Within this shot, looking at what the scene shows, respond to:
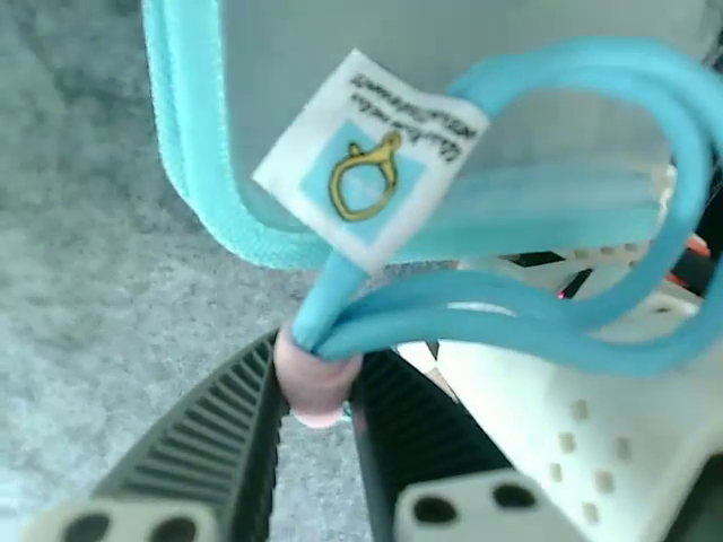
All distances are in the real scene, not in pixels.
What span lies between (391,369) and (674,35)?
158 mm

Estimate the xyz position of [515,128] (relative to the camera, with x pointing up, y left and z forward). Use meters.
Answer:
(0.048, -0.050, 0.164)

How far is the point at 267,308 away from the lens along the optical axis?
0.17 m

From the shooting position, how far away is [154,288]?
150mm

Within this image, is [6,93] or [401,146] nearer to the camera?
[401,146]

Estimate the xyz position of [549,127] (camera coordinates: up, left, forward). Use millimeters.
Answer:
(49, -62, 167)

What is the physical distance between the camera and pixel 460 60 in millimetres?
152

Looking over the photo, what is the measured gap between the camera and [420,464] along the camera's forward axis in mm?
86

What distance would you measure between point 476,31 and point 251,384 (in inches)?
4.69

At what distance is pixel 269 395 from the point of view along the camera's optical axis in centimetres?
10.2

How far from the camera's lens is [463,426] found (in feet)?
0.30

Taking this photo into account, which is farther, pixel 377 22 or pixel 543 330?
pixel 377 22

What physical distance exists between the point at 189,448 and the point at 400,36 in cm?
11.9

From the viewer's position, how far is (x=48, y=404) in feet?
0.51

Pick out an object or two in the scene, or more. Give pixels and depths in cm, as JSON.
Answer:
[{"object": "pink bead", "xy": [314, 383], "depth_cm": 10.2}]

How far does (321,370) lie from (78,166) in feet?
0.28

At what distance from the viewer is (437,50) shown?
0.488 feet

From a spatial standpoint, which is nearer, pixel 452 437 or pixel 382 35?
pixel 452 437
